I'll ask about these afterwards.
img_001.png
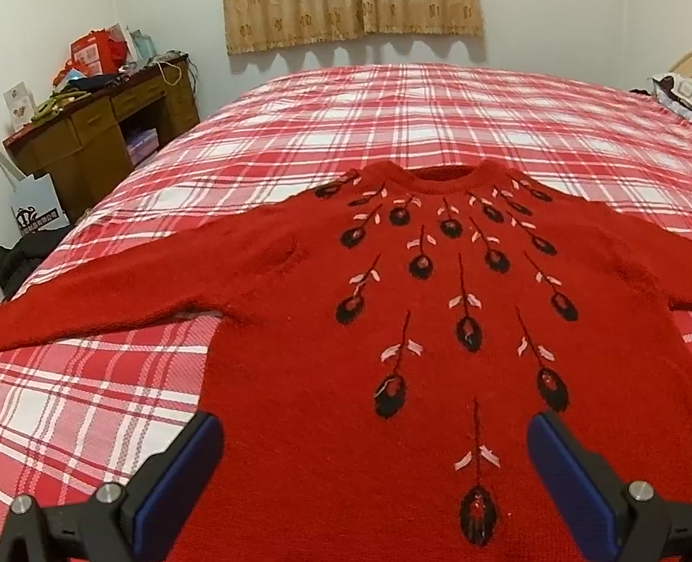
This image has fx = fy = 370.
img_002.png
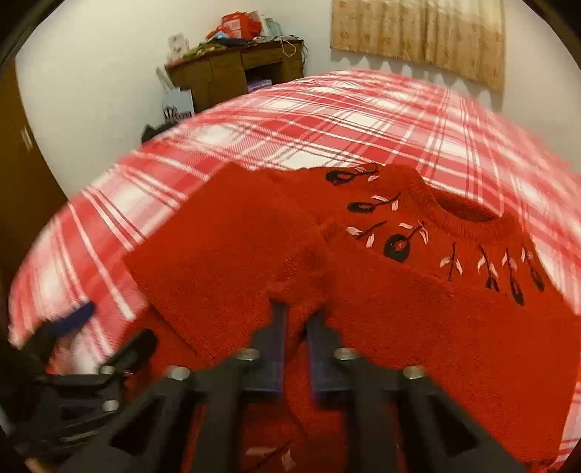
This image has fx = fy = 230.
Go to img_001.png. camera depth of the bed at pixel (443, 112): 619 millimetres
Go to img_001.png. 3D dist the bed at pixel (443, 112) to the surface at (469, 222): 403 millimetres
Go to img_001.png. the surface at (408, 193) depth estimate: 373 millimetres
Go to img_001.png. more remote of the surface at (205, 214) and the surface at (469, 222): the surface at (205, 214)
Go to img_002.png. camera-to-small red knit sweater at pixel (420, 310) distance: 112 millimetres
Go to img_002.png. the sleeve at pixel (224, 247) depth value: 144 millimetres
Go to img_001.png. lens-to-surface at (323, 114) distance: 665 millimetres
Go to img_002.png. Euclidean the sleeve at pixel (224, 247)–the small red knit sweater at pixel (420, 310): 129 millimetres
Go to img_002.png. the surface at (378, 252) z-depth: 155 millimetres
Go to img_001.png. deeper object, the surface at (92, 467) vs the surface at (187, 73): the surface at (187, 73)
